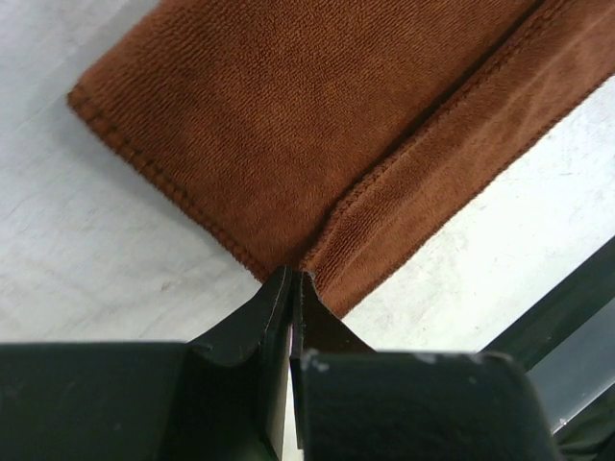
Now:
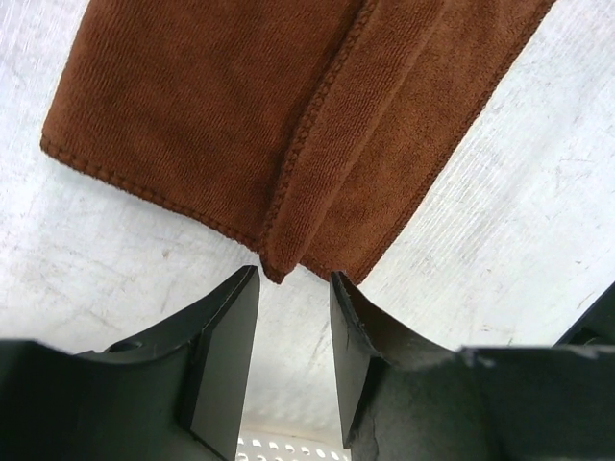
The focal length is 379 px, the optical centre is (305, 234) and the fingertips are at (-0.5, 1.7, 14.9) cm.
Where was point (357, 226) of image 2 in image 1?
[355, 270]
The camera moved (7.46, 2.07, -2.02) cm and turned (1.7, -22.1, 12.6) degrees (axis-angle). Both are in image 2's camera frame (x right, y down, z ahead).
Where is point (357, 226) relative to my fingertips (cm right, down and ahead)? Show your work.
In image 1: (355, 270)
Lens distortion: small
Corrected for the turn = (355, 270) rotated by (-1.7, 22.1, -12.6) degrees = (529, 256)
Disparity in x = 529 − 357 = 172 px
Pixels from centre = 529 − 305 = 224 px
Depth = (focal length × move right − pixels from centre × move ahead) ÷ disparity = (379 × 7.46 − 224 × (-2.02)) ÷ 172 = (2827.34 − (-452.48)) ÷ 172 = 3279.82 ÷ 172 = 19.1 cm
Right of the camera = (x − centre x) × depth ÷ focal length = (357 − 305) × 19.1 ÷ 379 = 2.6 cm
Down from the camera = (y − centre y) × depth ÷ focal length = (226 − 234) × 19.1 ÷ 379 = -0.4 cm
Offset = (right, down, depth) − fingertips = (2.6, -0.4, 19.1) − (-0.5, 1.7, 14.9) = (3.1, -2.1, 4.2) cm
Is that point where the fingertips would close? no
